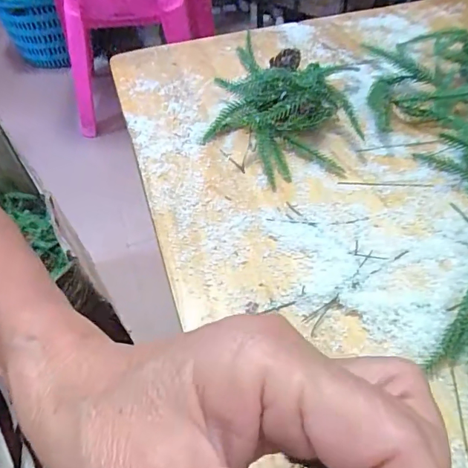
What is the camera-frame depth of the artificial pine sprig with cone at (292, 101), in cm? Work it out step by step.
Opposite edges: (214, 81), (360, 129)
True span across the line of sight ~ 13.0 cm
Apparent span = sqrt((360 - 214)**2 + (129 - 81)**2) = 154 px
Focal length ~ 430 px
Distance from the camera = focal length * true span / apparent span = 430 * 13.0 / 154 = 36.3 cm
